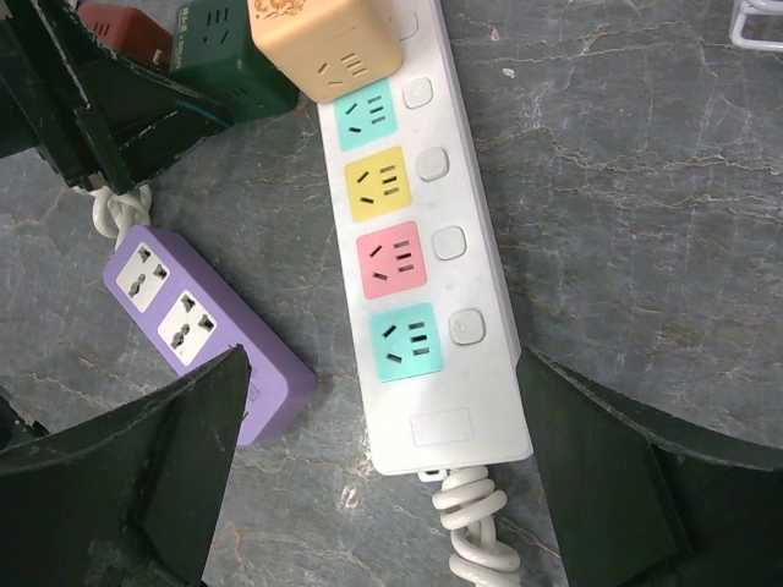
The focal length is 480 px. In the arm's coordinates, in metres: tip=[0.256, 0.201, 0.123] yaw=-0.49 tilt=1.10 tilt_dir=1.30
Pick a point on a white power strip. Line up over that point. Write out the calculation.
White power strip: at (436, 341)
Where the gripper would land: (452, 369)
Offset right in the image ≈ -0.007 m
Offset up in the image ≈ 0.013 m
Image right, in the arm's axes = (cos(yaw), sin(yaw)) = (cos(-0.49), sin(-0.49)) = (0.882, -0.471)
Image up, in the arm's axes = (-sin(yaw), cos(yaw)) = (0.471, 0.882)
Move = offset right * image right + offset up * image up = -0.007 * (0.882, -0.471) + 0.013 * (0.471, 0.882) = (0.000, 0.015) m
New position = tip + move = (0.256, 0.201) + (0.000, 0.015) = (0.256, 0.216) m
Length of the move = sqrt(0.000^2 + 0.015^2) = 0.015 m
Lined up already (within 0.02 m)? 0.015 < 0.02, so yes
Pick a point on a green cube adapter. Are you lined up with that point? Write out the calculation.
Green cube adapter: at (215, 58)
Where the gripper would land: (452, 369)
Offset right in the image ≈ -0.123 m
Offset up in the image ≈ 0.178 m
Image right, in the arm's axes = (cos(yaw), sin(yaw)) = (cos(-0.49), sin(-0.49)) = (0.882, -0.471)
Image up, in the arm's axes = (-sin(yaw), cos(yaw)) = (0.471, 0.882)
Move = offset right * image right + offset up * image up = -0.123 * (0.882, -0.471) + 0.178 * (0.471, 0.882) = (-0.025, 0.215) m
New position = tip + move = (0.256, 0.201) + (-0.025, 0.215) = (0.231, 0.416) m
Length of the move = sqrt((-0.025)^2 + 0.215^2) = 0.216 m
Lined up (within 0.02 m)? 0.216 >= 0.02, so no
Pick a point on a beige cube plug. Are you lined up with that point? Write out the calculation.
Beige cube plug: at (333, 45)
Where the gripper would land: (452, 369)
Offset right in the image ≈ -0.039 m
Offset up in the image ≈ 0.150 m
Image right, in the arm's axes = (cos(yaw), sin(yaw)) = (cos(-0.49), sin(-0.49)) = (0.882, -0.471)
Image up, in the arm's axes = (-sin(yaw), cos(yaw)) = (0.471, 0.882)
Move = offset right * image right + offset up * image up = -0.039 * (0.882, -0.471) + 0.150 * (0.471, 0.882) = (0.036, 0.151) m
New position = tip + move = (0.256, 0.201) + (0.036, 0.151) = (0.292, 0.352) m
Length of the move = sqrt(0.036^2 + 0.151^2) = 0.155 m
Lined up (within 0.02 m)? 0.155 >= 0.02, so no
